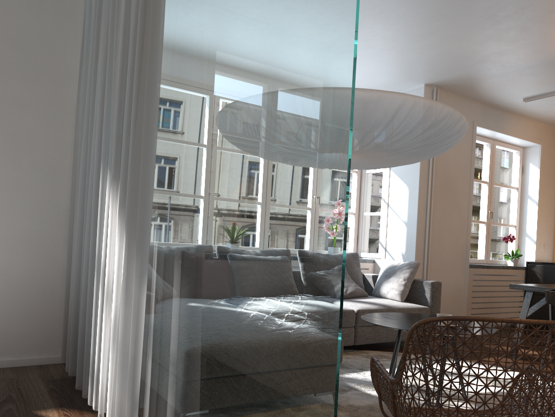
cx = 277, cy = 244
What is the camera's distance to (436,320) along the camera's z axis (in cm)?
159

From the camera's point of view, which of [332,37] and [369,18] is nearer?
[332,37]

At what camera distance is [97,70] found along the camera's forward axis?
9.03 ft

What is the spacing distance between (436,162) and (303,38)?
4622mm

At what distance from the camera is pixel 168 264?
193 cm

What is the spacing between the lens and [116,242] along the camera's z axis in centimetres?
212

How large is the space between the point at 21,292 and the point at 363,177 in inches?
164

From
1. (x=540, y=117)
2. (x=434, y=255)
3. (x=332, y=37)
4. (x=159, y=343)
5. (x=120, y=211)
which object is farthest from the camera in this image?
(x=540, y=117)

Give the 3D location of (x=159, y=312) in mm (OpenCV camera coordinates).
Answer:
(-489, 281, 1989)

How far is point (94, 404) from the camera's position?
2.37 meters

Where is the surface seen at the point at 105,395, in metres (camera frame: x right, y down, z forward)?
(-0.84, 0.74, 2.34)

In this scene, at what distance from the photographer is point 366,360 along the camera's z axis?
392cm

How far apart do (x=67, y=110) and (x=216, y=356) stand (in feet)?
8.50

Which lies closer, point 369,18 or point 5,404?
point 5,404

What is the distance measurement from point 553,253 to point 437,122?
5506mm

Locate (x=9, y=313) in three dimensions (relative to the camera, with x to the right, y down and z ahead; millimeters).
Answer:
(-1793, 457, 3207)

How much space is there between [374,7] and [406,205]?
2343 millimetres

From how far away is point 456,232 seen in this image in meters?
5.67

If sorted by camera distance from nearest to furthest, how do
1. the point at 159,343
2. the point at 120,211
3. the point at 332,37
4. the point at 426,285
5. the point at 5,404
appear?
the point at 332,37, the point at 159,343, the point at 120,211, the point at 5,404, the point at 426,285

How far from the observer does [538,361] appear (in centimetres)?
433

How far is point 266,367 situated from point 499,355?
154 inches

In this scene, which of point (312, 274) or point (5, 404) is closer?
point (312, 274)

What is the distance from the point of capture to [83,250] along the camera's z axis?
2.88m
